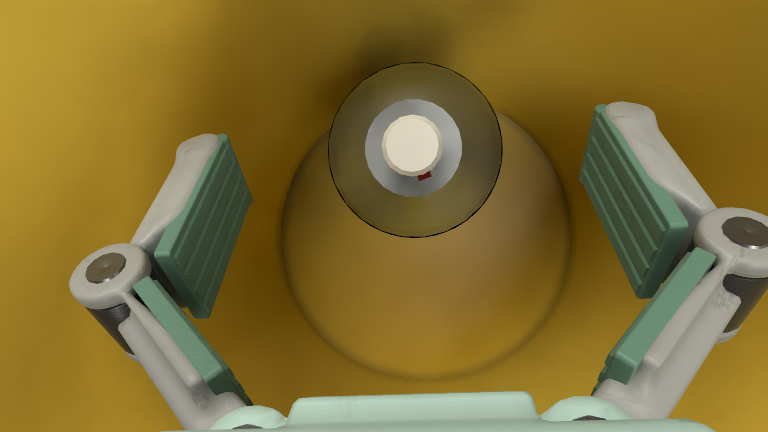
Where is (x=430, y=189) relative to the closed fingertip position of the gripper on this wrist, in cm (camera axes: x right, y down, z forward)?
(0.9, 0.9, 2.4)

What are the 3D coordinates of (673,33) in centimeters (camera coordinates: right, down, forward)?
(9.3, -5.9, 15.5)

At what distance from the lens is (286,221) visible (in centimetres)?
34.3

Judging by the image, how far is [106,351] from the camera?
7.11 inches

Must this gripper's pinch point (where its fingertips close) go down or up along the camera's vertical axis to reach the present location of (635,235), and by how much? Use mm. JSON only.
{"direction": "down", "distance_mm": 22}

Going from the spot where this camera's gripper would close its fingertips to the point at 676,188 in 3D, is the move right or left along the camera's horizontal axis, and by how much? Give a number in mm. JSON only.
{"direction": "right", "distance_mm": 52}

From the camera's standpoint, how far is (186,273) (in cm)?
10.5

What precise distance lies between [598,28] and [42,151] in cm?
19.0

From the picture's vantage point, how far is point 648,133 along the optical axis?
111 millimetres

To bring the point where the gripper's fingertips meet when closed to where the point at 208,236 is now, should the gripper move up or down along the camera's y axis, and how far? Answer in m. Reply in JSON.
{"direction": "down", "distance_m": 0.022}

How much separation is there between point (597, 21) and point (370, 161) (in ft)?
0.323

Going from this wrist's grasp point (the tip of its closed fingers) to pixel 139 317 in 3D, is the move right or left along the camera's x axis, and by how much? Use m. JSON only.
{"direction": "left", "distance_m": 0.052}

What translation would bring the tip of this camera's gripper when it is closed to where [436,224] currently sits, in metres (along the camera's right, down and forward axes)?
(0.012, 0.020, 0.038)

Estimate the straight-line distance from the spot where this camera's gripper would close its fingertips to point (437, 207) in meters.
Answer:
0.038

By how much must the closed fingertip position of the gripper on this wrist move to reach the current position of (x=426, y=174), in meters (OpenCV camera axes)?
(0.006, 0.005, 0.009)

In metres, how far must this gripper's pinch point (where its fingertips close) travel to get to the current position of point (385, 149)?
0.009

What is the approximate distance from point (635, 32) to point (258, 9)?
0.132 metres

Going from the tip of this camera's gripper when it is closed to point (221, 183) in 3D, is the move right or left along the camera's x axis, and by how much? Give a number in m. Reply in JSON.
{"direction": "left", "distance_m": 0.049}

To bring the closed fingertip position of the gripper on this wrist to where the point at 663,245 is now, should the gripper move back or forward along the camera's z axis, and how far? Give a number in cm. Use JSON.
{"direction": "back", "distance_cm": 4.0}

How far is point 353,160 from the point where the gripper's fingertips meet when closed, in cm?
3.8
